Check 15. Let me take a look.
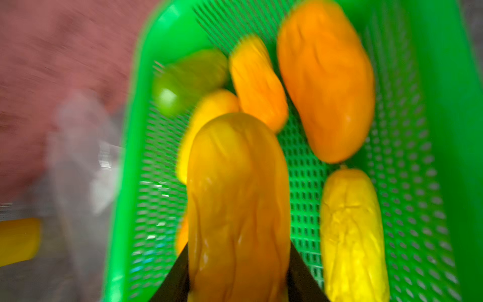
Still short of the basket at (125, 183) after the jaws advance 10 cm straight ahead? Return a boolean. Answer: False
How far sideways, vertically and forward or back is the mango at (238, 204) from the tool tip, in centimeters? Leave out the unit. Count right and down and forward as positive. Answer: [-0.1, -3.7, -1.0]
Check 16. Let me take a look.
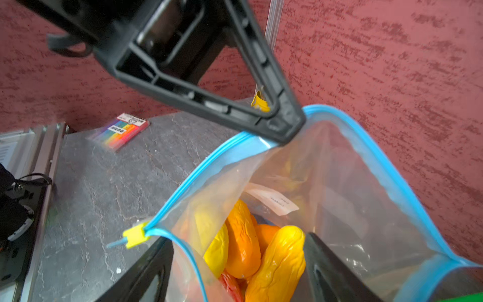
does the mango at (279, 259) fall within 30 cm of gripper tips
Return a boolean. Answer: True
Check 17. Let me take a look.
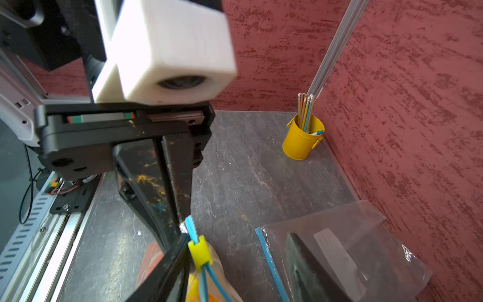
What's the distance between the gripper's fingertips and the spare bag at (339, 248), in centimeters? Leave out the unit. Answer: 44.9
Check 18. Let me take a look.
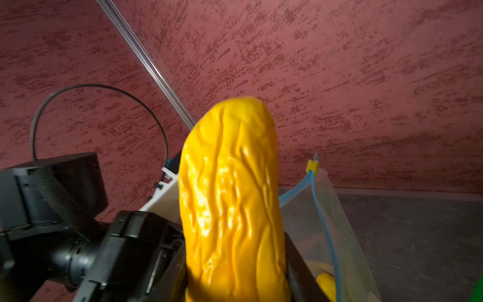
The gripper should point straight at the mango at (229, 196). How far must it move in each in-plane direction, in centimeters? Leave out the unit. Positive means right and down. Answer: [-0.4, -4.0]
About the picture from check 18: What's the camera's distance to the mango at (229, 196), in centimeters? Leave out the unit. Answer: 7.0
